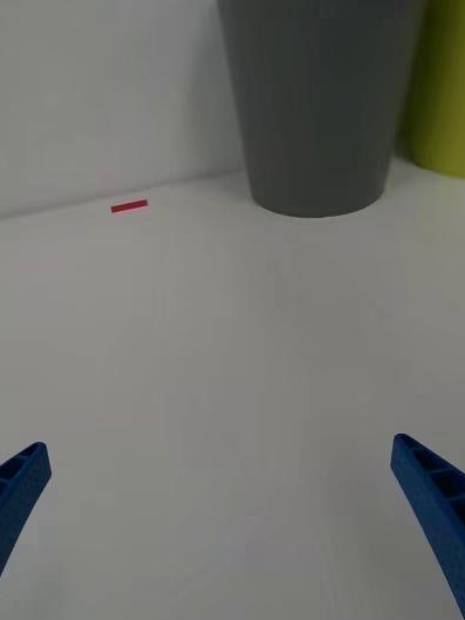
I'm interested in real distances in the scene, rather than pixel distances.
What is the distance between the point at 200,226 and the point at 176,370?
22.0cm

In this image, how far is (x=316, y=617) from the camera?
7.66 inches

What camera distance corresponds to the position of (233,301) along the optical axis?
1.314 feet

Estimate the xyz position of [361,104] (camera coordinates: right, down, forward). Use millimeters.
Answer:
(117, -186, 423)

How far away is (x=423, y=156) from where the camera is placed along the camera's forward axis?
0.573 metres

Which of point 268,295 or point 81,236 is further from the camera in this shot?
point 81,236

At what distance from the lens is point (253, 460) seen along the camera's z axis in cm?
26.8

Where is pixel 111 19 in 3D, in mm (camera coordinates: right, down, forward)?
(-127, -304, 483)

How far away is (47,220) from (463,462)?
0.510m

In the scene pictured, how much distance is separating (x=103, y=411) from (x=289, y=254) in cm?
23.4

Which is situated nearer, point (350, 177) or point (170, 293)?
point (170, 293)

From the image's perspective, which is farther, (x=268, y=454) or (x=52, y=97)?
(x=52, y=97)

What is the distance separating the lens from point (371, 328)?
35.6cm

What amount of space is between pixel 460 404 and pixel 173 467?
17.9 cm

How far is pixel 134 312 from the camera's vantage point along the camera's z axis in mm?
402

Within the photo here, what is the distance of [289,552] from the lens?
21.9 centimetres

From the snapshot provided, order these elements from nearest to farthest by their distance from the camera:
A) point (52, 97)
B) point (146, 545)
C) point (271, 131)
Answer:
point (146, 545) → point (271, 131) → point (52, 97)

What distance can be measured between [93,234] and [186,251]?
0.124 metres

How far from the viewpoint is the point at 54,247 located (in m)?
0.506

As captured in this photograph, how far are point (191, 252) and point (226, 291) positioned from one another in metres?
0.080

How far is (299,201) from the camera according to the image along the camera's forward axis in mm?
489

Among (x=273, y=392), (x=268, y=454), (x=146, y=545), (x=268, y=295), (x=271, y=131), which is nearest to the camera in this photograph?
(x=146, y=545)

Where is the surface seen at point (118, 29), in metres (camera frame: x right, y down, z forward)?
(-0.121, -0.297, 0.490)
